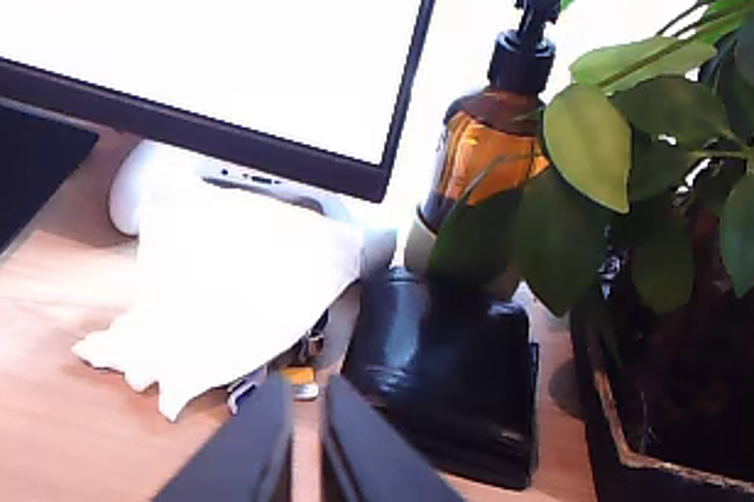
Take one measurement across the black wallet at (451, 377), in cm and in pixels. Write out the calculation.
Actual size ≈ 8.8 cm
Endpoints: (349, 352), (535, 398)
Size in pixels = √((535 - 349)² + (398 - 352)²) = 192 px
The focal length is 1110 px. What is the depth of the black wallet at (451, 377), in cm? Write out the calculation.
Distance from the camera = focal length · actual size / size in pixels = 1110 · 8.8 / 192 = 50.9 cm
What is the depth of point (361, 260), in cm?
54.6
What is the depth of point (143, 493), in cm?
46.3
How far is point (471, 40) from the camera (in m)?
0.59
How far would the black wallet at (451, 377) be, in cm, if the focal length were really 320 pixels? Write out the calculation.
Distance from the camera = focal length · actual size / size in pixels = 320 · 8.8 / 192 = 14.7 cm
